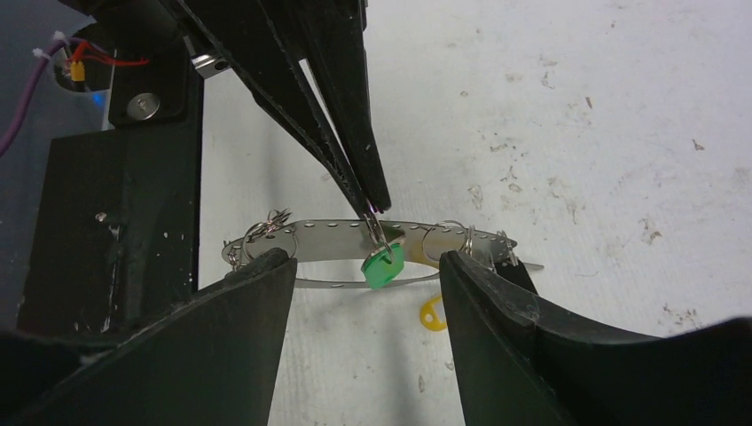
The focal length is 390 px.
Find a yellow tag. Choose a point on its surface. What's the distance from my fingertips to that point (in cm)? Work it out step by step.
Where the fingertips would meet: pixel (365, 259), depth ≈ 14.9 cm
Yellow tag: pixel (432, 310), depth ≈ 27.9 cm
Forward = object depth − fingertip depth = 27.9 − 14.9 = 13.0 cm
Right of the fingertips ≈ 4.6 cm
Down from the fingertips ≈ 5.3 cm
Total distance = √(forward² + right² + down²) = √(13.0² + 4.6² + 5.3²) = 14.8 cm
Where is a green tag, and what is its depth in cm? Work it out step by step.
Pixel: (379, 270)
Opposite edges: (365, 278), (403, 255)
Span in pixels = √((403 − 365)² + (278 − 255)²) = 44 px
Physical span ≈ 2.0 cm
Distance from the camera = focal length × physical span ÷ span in pixels = 390 × 2.0 ÷ 44 = 17.7 cm
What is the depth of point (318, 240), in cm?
16.4
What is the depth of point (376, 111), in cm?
34.5
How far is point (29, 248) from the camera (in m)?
0.310
